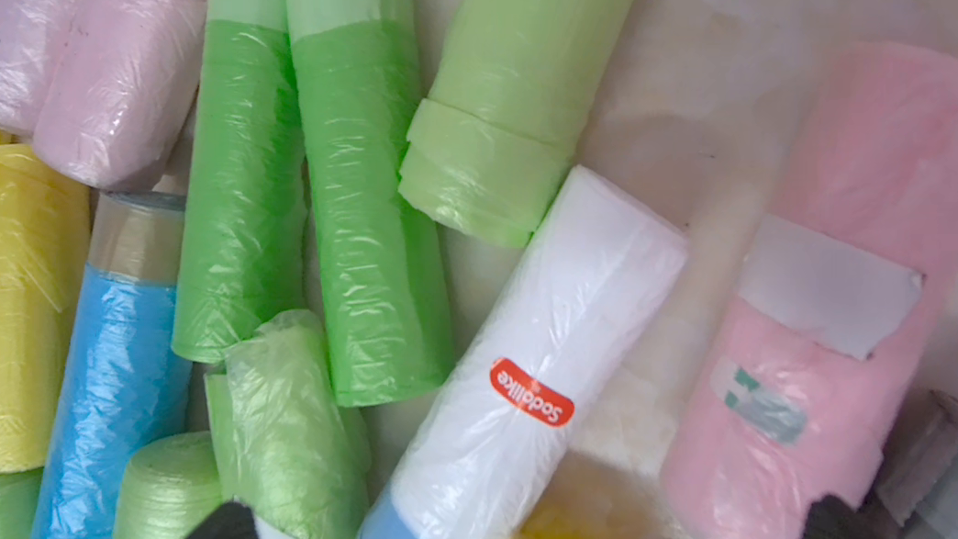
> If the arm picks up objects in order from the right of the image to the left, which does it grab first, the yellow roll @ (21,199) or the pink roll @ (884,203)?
the pink roll
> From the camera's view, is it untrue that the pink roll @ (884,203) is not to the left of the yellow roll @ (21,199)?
no
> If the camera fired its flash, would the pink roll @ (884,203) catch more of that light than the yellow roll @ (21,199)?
yes
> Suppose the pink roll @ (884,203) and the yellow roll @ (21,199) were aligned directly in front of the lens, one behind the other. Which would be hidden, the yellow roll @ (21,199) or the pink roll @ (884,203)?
the yellow roll
